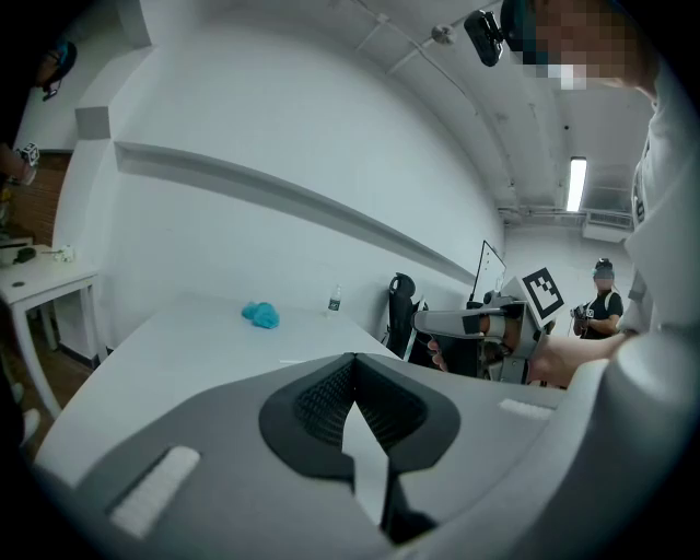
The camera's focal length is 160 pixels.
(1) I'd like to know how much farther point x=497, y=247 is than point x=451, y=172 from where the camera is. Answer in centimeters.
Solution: 131
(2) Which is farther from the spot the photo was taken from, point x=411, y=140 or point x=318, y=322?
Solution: point x=411, y=140
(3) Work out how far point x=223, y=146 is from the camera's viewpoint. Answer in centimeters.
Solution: 61
